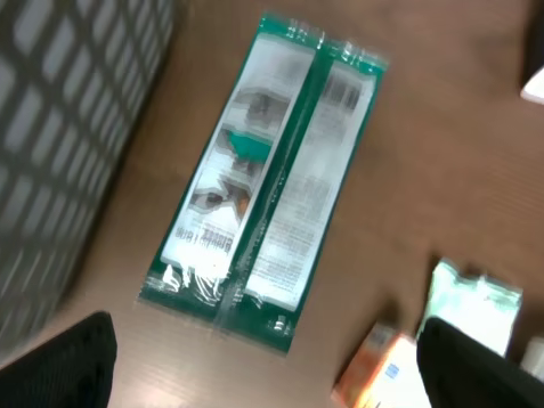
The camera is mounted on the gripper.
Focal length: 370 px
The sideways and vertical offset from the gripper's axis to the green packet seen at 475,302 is 18.1 centimeters to the right and 14.8 centimeters down.
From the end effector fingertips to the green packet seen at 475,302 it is 29.8 centimeters.
